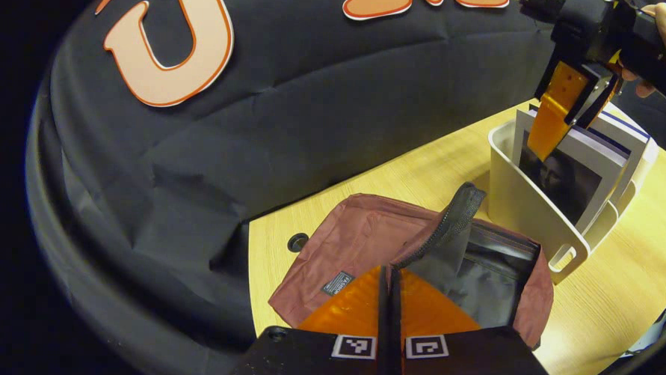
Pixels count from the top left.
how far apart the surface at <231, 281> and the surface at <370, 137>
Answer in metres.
0.512 m
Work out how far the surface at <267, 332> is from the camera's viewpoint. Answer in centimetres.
7.4 cm
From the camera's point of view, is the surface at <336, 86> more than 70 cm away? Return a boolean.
false
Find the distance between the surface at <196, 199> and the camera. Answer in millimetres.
491 mm
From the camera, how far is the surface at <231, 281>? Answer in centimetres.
51.4 cm
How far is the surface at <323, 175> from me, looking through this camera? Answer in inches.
21.9 in
